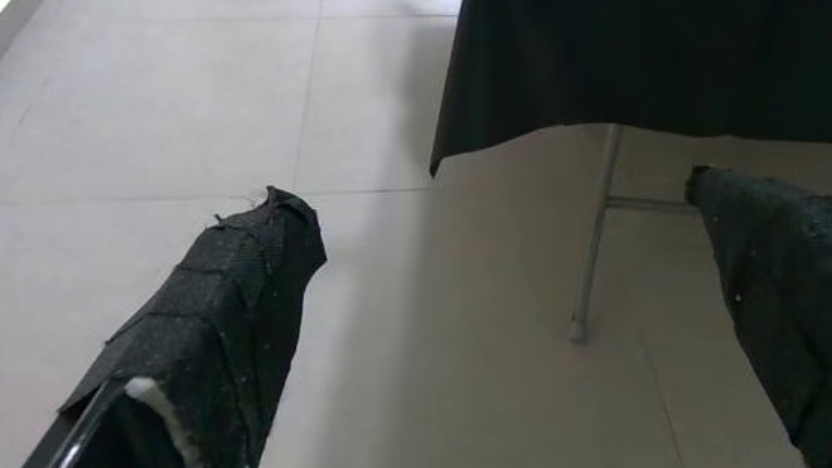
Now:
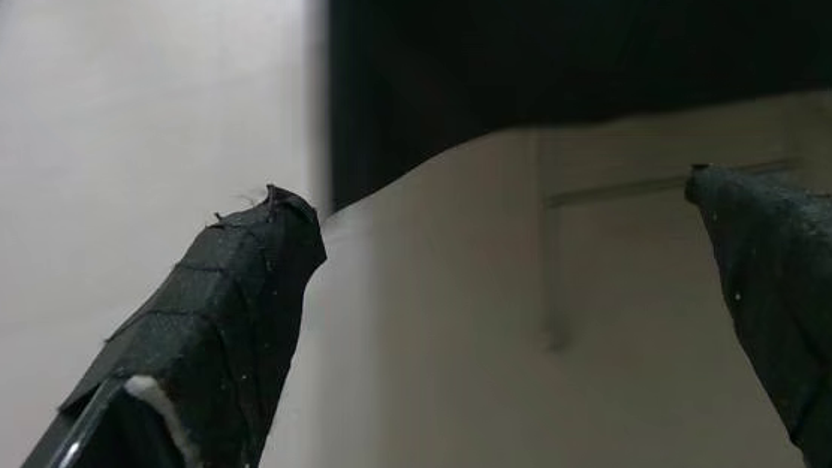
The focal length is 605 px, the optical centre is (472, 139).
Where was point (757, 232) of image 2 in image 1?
on the gripper
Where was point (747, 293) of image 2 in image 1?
on the gripper
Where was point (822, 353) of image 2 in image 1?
on the gripper
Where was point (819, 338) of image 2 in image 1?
on the gripper
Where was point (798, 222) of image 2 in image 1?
on the gripper
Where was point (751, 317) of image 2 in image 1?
on the gripper
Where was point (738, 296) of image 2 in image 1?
on the gripper
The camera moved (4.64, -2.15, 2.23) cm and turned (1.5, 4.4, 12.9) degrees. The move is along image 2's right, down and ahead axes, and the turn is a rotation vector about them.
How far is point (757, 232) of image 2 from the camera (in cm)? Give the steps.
Same point in image 1: it moves with the camera, so can't triangulate
Estimated depth ≈ 8.2 cm
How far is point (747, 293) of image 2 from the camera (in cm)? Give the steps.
Same point in image 1: it moves with the camera, so can't triangulate
Estimated depth ≈ 8.7 cm
